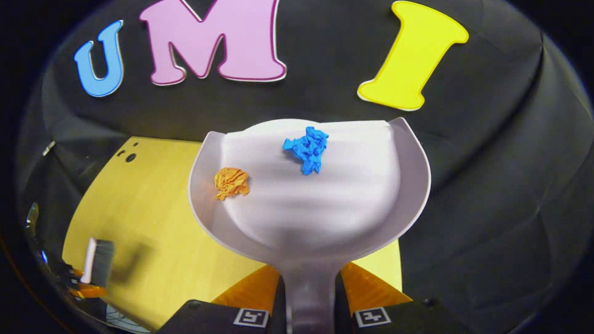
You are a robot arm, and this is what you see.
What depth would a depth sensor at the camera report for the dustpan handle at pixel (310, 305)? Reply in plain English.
It's 8.2 cm away.
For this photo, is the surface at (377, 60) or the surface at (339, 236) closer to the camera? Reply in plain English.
Pretty sure it's the surface at (339, 236).
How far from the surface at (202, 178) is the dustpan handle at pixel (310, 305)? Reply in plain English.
Straight line: 14.6 cm.
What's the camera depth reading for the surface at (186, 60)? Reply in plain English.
28.8 cm from the camera.
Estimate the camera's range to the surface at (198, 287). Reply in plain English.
I'd estimate 26.5 cm.
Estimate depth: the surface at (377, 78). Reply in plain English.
30.6 cm.
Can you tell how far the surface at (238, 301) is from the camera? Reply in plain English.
That's 7.6 cm.
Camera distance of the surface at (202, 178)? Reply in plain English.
About 16.7 cm from the camera.
